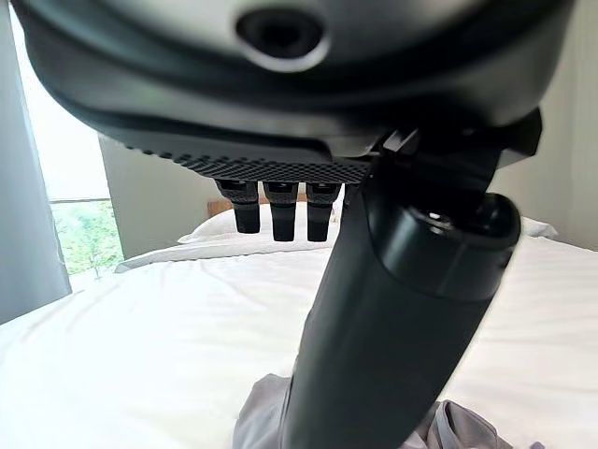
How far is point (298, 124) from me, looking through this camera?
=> It's 6.1 centimeters away.
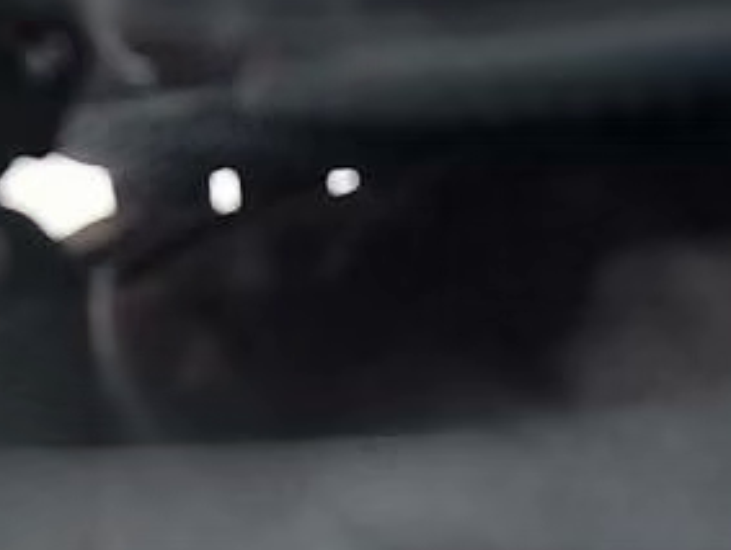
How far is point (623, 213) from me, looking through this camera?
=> It's 7.4 centimeters away.
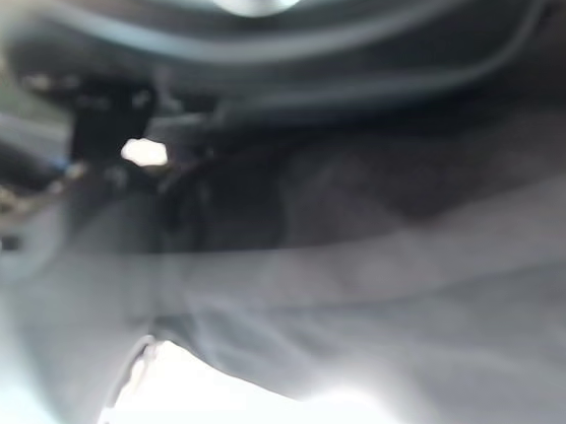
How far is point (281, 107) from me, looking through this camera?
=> It's 7.3 centimeters away.
